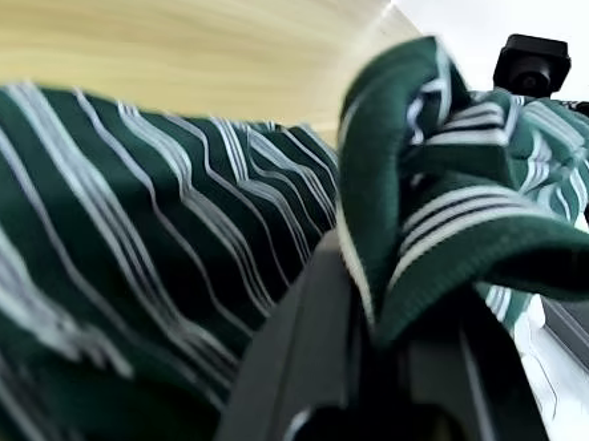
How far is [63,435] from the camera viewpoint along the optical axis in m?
0.11

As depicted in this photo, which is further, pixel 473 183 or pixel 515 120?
pixel 515 120

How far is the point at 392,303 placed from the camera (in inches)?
2.35

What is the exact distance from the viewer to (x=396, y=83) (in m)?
0.08

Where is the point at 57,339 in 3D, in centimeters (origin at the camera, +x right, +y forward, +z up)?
(-6.1, 11.4, -3.1)

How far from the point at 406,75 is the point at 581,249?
4.5 centimetres

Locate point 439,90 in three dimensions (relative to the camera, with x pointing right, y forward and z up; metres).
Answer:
(0.030, 0.081, 0.027)

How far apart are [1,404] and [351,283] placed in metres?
0.09

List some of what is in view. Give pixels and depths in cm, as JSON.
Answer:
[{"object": "T-shirt", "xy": [446, 218], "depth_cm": 6.1}]

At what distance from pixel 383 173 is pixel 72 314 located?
0.10 m

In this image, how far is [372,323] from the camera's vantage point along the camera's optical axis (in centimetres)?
6.2

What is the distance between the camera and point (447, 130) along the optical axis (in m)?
0.08

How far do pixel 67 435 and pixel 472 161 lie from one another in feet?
0.37

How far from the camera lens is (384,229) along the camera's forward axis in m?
0.07

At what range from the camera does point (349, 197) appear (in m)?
0.07

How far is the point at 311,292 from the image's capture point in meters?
0.07

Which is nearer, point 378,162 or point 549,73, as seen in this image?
point 378,162
